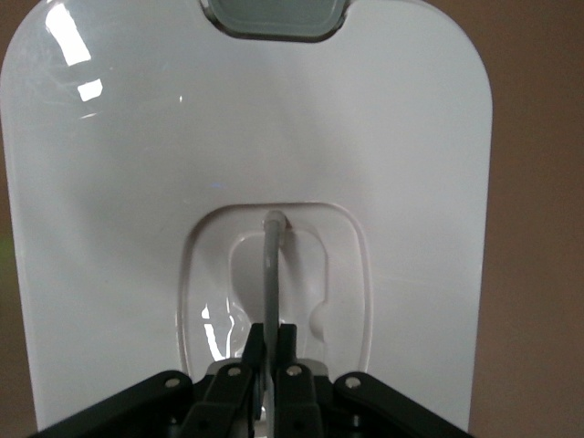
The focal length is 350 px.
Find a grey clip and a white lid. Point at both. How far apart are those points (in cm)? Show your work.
Grey clip: at (275, 18), depth: about 15.3 cm
White lid: at (138, 182), depth: about 16.0 cm
Difference in the image plane: about 9.5 cm
Depth difference = 16.0 - 15.3 = 0.7 cm
Distance = sqrt(difference in the image plane^2 + depth difference^2) = sqrt(9.5^2 + 0.7^2) = 9.5 cm
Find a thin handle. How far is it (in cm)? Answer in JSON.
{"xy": [271, 265], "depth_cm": 16.2}
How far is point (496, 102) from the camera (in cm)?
38.8
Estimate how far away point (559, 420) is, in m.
0.452
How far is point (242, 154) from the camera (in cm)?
16.4
